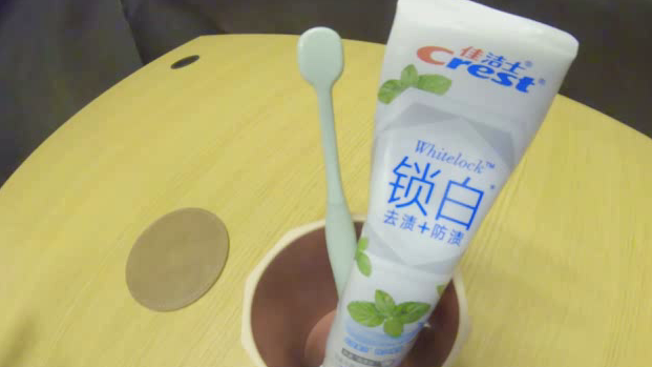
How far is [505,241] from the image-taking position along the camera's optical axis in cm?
22.1

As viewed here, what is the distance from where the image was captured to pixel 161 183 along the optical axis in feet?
1.051

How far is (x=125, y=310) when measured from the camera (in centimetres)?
22.1

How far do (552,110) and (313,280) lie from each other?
378 mm

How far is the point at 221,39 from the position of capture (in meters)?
0.642

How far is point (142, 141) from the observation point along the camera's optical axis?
0.390 metres

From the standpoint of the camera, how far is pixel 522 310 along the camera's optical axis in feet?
0.588

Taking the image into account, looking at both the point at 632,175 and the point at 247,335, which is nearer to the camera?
the point at 247,335

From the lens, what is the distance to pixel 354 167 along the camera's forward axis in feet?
0.976

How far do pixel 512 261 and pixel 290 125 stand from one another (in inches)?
10.15

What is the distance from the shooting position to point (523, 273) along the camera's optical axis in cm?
19.9

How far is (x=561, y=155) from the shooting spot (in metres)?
0.285

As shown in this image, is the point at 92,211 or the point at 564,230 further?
the point at 92,211

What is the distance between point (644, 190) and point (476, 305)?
0.263 metres

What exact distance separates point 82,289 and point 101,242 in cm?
5.6

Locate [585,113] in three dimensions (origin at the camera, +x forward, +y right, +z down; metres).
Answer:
(0.343, 0.327, -0.135)

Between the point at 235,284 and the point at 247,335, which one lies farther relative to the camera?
the point at 235,284

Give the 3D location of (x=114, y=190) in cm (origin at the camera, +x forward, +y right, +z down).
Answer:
(32.9, -23.9, -0.9)

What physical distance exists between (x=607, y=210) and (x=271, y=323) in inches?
11.74

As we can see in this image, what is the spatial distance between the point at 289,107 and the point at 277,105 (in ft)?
0.055

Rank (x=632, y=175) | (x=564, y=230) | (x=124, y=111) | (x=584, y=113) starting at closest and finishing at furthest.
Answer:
(x=564, y=230)
(x=632, y=175)
(x=584, y=113)
(x=124, y=111)

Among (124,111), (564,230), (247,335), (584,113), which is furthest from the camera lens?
(124,111)

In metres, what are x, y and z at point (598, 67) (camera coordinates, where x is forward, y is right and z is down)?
(0.298, 0.322, -0.201)
